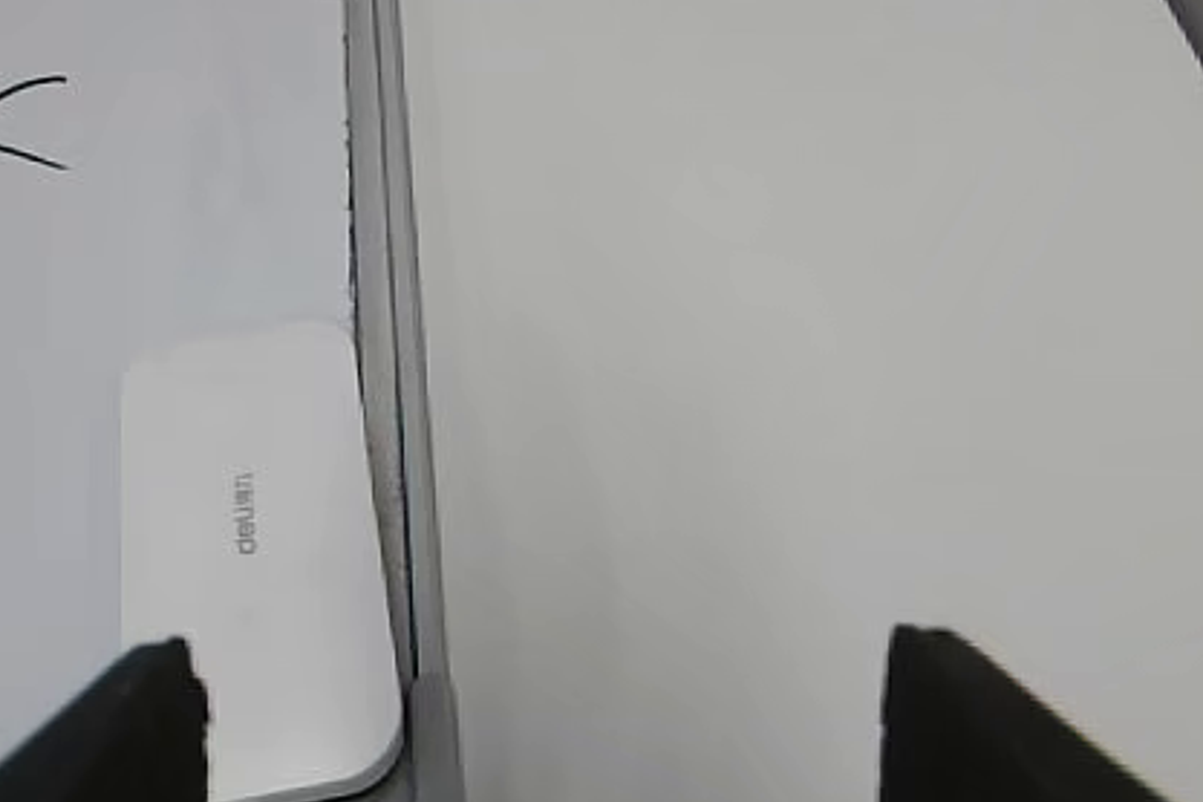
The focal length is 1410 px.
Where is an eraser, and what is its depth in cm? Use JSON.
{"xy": [261, 561], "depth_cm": 34.7}
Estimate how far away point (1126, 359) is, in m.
0.411
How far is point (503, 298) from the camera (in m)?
0.426
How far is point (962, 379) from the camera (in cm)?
40.7
